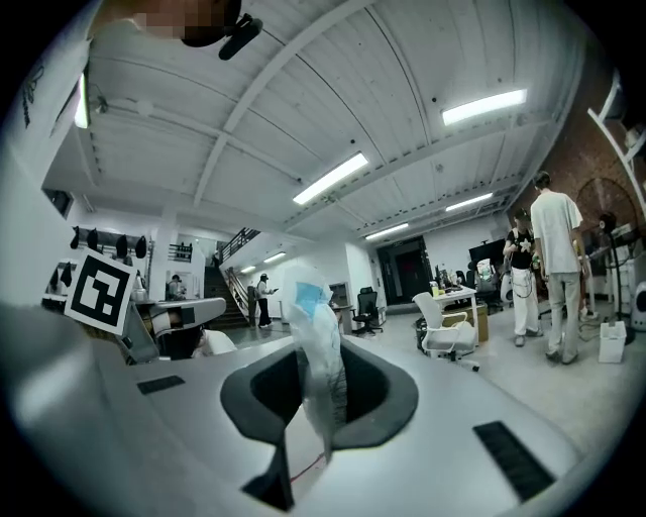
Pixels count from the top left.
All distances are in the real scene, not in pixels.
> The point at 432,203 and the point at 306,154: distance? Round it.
3.4 meters
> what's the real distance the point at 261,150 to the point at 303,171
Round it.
0.8 meters
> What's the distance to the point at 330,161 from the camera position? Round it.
2.0 meters
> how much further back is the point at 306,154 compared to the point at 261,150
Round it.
0.4 meters
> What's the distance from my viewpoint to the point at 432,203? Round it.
3.3 meters
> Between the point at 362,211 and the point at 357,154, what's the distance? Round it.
2.1 meters
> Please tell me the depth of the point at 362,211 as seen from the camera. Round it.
3.5 meters
